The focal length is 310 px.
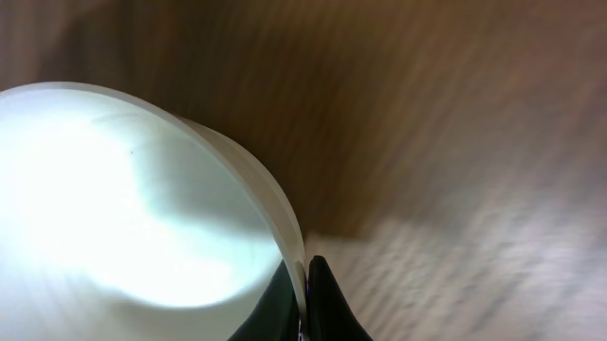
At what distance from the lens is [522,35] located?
83 mm

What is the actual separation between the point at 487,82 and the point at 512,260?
0.188 feet

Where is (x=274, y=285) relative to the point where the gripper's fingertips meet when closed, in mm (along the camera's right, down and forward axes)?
(-6, -6, -18)

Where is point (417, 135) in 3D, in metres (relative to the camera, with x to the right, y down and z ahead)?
(0.037, -0.010, 0.096)

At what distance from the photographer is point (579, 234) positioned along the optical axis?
0.303ft

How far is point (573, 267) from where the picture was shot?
95mm

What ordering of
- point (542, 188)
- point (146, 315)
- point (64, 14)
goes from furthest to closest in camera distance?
point (146, 315) → point (64, 14) → point (542, 188)

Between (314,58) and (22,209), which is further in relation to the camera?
(22,209)

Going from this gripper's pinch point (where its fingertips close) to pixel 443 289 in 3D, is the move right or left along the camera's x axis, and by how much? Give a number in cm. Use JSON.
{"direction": "right", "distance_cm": 5.0}

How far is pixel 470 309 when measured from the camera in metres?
0.11

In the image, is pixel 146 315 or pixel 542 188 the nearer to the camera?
pixel 542 188

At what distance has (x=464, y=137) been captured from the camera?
0.306ft

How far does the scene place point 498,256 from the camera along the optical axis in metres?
0.10

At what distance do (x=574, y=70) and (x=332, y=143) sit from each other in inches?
2.73

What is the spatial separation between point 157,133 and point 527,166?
126 millimetres

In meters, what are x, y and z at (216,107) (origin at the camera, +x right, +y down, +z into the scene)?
(-0.030, -0.022, 0.110)

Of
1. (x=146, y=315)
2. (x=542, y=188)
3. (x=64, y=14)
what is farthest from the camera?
(x=146, y=315)

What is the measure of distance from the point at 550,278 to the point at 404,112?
71 mm

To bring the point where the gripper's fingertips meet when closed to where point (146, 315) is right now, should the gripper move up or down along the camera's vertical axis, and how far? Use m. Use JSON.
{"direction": "down", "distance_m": 0.031}

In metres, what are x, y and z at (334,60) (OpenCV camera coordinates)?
(0.011, -0.034, 0.097)

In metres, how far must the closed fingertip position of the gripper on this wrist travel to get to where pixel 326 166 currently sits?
0.04

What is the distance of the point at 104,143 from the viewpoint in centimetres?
12.1

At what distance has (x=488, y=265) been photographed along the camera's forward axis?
10.1cm

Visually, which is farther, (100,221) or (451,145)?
(100,221)

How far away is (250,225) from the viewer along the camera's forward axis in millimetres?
119

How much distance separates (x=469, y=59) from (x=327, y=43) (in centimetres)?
4.2

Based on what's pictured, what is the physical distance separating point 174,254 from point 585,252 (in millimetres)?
146
